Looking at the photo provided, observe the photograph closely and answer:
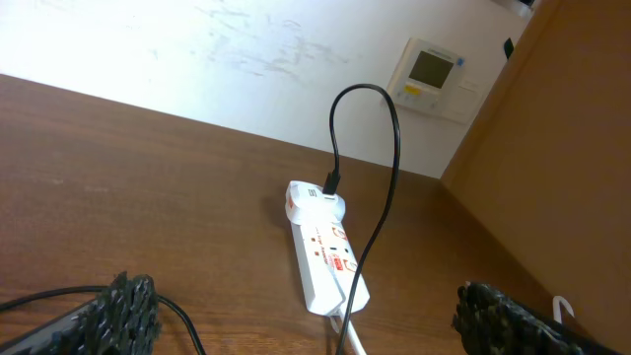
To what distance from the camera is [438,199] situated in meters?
0.681

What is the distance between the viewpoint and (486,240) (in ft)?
1.940

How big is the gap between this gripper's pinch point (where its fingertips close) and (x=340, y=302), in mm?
231

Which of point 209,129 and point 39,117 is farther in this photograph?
point 209,129

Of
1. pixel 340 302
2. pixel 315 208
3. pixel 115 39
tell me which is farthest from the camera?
pixel 115 39

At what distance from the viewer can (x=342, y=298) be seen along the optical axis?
31.0 centimetres

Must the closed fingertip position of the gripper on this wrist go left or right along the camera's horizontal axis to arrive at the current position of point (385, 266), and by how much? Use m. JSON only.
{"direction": "right", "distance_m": 0.096}

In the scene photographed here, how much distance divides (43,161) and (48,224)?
11.1 centimetres

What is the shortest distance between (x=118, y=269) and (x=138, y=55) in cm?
38.5

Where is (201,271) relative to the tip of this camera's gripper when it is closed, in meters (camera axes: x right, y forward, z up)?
(-0.107, 0.212, -0.057)

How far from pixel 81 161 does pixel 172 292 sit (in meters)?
0.223

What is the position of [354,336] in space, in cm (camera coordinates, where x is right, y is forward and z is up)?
(3.7, 28.1, -14.2)

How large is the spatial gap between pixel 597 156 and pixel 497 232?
0.691ft

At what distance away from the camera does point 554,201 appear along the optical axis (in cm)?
51.8

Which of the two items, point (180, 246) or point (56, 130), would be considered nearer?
point (180, 246)

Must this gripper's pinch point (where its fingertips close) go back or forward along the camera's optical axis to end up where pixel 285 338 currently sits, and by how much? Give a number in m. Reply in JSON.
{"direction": "forward", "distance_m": 0.184}

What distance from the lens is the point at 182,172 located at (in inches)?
17.20

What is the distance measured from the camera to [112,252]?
290 millimetres

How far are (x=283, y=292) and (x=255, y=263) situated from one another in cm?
4.4

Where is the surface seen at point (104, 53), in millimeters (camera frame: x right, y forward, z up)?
(-333, 506, 196)

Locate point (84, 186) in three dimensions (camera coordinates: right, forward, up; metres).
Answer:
(-0.250, 0.348, -0.012)

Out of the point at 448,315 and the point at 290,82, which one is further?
the point at 290,82

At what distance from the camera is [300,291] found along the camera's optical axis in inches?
13.00

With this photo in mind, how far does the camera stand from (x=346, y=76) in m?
0.613

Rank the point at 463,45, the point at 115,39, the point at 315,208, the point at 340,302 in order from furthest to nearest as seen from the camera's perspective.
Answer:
the point at 463,45 > the point at 115,39 > the point at 315,208 > the point at 340,302

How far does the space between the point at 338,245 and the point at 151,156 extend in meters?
0.285

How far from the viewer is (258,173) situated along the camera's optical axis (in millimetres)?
507
